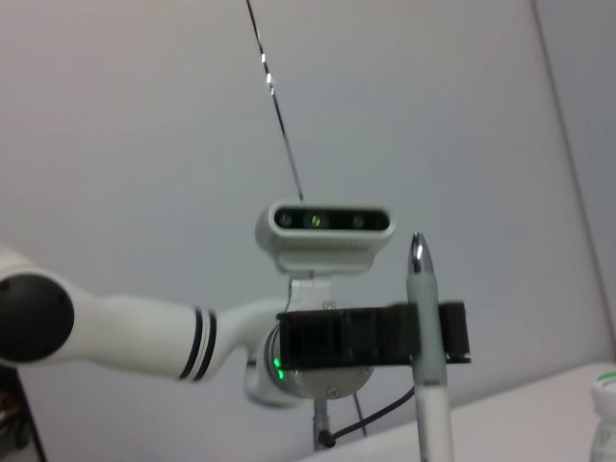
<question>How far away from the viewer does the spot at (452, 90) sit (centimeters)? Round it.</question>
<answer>82 centimeters</answer>
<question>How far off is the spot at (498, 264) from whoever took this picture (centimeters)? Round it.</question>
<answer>83 centimeters</answer>
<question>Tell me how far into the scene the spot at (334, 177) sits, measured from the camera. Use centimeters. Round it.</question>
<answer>80 centimeters</answer>
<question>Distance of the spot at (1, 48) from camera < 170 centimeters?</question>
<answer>yes</answer>
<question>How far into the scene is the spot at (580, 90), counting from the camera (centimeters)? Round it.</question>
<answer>77 centimeters</answer>
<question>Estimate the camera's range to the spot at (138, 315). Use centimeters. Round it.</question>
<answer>44 centimeters</answer>
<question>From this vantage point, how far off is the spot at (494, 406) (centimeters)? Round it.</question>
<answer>80 centimeters</answer>
